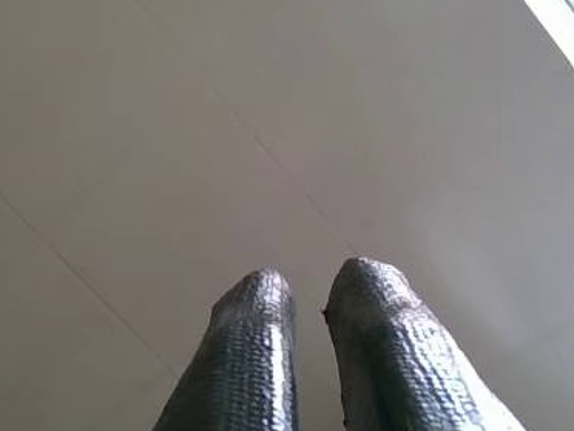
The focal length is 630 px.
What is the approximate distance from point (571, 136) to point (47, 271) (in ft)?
1.727

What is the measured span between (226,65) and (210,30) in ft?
0.107

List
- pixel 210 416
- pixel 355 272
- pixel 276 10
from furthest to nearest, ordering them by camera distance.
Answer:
pixel 276 10
pixel 355 272
pixel 210 416

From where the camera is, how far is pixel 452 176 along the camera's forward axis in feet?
1.824

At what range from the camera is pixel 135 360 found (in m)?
0.673

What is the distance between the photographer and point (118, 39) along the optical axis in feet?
1.844

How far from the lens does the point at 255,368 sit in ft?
0.220

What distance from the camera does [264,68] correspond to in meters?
0.552

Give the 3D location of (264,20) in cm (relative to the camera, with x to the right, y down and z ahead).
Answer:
(-2.0, -16.6, 53.9)

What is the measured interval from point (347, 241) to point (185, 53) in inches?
8.90

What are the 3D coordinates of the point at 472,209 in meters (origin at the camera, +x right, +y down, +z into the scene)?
(0.164, -0.005, 0.562)

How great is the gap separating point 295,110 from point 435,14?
0.139m

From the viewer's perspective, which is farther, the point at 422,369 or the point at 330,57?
the point at 330,57

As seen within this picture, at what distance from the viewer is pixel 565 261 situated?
0.566 metres

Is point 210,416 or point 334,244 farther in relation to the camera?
point 334,244

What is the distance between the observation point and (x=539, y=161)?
54.3 cm

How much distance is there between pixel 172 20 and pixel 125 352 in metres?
0.353

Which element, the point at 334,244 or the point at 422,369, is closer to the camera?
the point at 422,369

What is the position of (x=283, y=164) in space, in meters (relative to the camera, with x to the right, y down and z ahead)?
(-0.005, -0.046, 0.575)

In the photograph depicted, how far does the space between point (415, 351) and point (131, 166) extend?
558 mm

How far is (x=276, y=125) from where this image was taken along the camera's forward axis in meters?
0.566

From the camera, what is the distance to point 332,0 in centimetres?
52.6

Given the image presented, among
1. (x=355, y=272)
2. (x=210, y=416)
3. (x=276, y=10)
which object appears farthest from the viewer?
(x=276, y=10)
